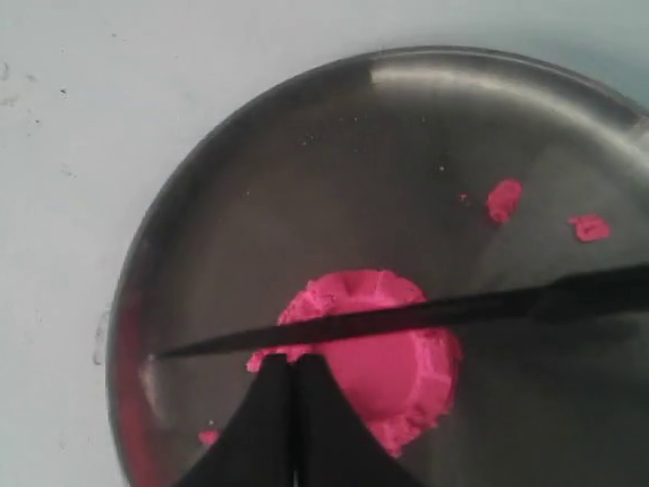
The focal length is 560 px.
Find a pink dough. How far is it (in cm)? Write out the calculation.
Location: (504, 197)
Edge pixels: (493, 220), (513, 179)
Span in the image = sqrt((513 - 493)^2 + (220 - 179)^2) = 46 px
True span: about 2.1 cm
Distance from the camera = focal length * true span / span in the image = 560 * 2.1 / 46 = 25.6 cm
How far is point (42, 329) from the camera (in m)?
0.240
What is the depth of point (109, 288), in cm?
24.5
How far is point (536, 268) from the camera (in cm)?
23.3
